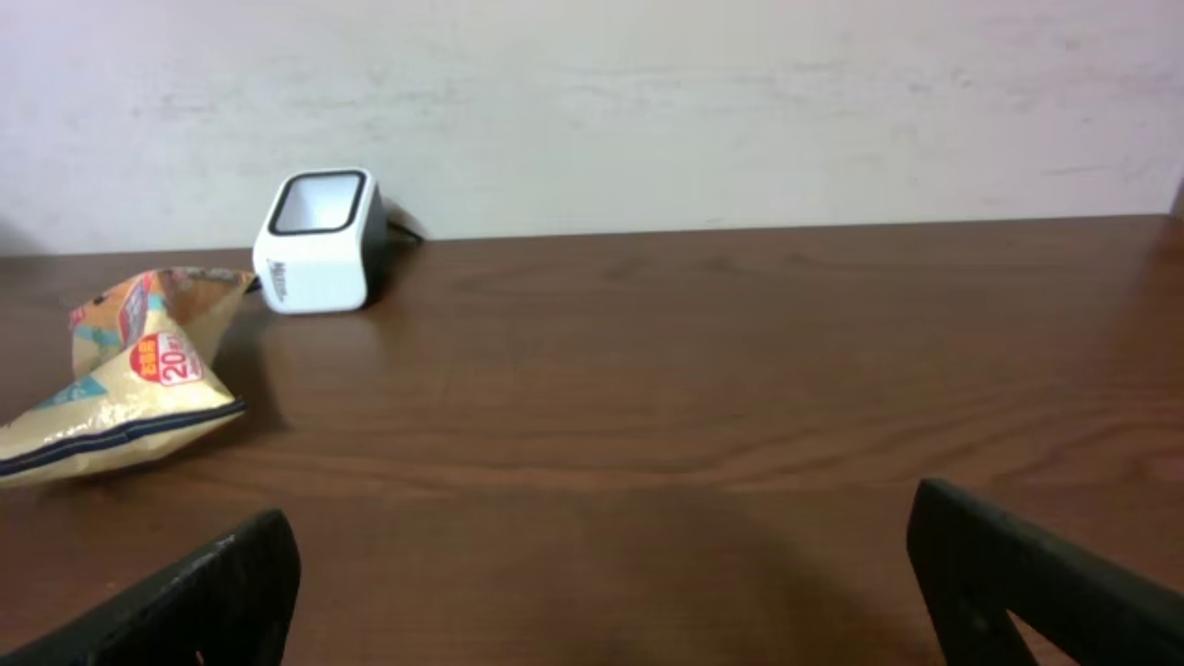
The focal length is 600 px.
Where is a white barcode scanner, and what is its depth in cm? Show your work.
Pixel: (319, 256)
Opposite edges: (256, 241), (385, 241)
Size in pixels = 385 - 256 = 129 px
Physical size ≈ 10.3 cm
Distance = focal length × physical size / size in pixels = 600 × 10.3 / 129 = 47.9 cm
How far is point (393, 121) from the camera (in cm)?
55.6
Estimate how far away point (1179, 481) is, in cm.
30.0
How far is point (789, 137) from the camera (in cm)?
55.4
